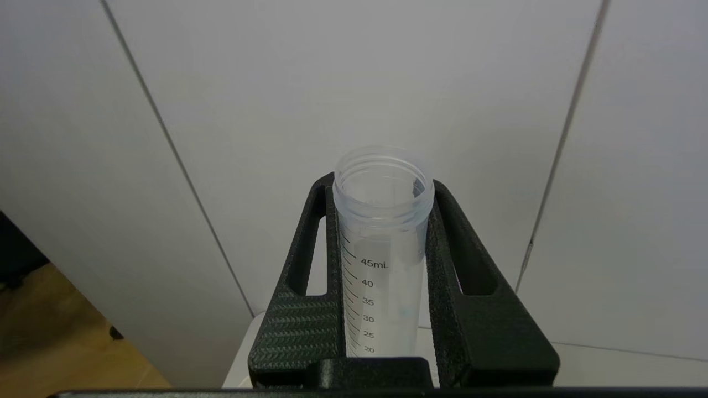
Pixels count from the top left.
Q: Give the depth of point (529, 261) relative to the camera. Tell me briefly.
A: Roughly 41.1 centimeters.
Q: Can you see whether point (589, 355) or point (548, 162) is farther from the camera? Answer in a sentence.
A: Point (589, 355) is more distant.
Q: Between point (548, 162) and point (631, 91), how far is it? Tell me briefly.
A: Approximately 8.1 centimeters.
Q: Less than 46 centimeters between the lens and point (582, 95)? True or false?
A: true
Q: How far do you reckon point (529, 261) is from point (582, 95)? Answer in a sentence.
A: They're about 20.4 centimeters apart.
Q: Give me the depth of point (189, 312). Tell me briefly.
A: About 71.6 centimeters.
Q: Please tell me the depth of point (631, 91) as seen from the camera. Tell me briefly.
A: 27.2 centimeters, roughly.
